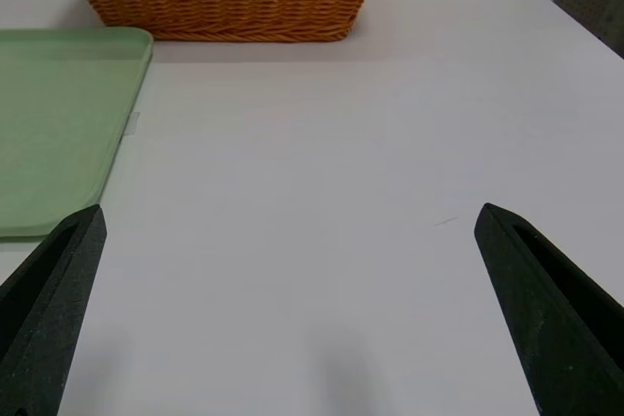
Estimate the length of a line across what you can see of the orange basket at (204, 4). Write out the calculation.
Physical size ~ 23.1 cm
Edge pixels: (91, 5), (361, 5)
Size in pixels = 361 - 91 = 270 px
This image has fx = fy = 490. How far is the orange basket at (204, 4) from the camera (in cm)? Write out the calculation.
Distance = focal length * physical size / size in pixels = 490 * 23.1 / 270 = 41.9 cm
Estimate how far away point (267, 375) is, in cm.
20.2
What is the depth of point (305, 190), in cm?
28.8
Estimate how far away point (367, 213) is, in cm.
27.3
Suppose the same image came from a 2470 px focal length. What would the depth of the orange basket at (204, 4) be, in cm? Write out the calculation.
Distance = focal length * physical size / size in pixels = 2470 * 23.1 / 270 = 211.3 cm
